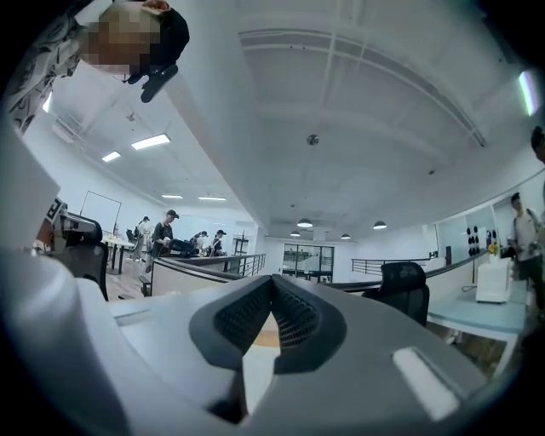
<question>The spot at (190, 181) or the spot at (270, 111): which one is farther away from the camera?</question>
<answer>the spot at (190, 181)</answer>
<question>Where along the depth axis is the spot at (215, 157), counting from the camera in m?</question>
<answer>approx. 1.38 metres</answer>
<question>how far is it the spot at (315, 187) to the spot at (270, 111)
Measure in m.</question>
<answer>approx. 3.06 metres</answer>
<question>I want to know how far the spot at (315, 187) is from the camera. Measure in m.</question>
<answer>approx. 4.45 metres</answer>
<question>Tell me the distance from the viewpoint to the spot at (357, 152). Measure in m.</question>
<answer>approx. 2.64 metres</answer>
<question>Of the spot at (328, 244) and the spot at (243, 117), is the latter farther from the camera? Reply YES or NO.</question>
<answer>NO</answer>
<question>Calculate the distance from the spot at (215, 157) to the spot at (243, 117). Measure in m.</question>
<answer>approx. 0.87 metres</answer>
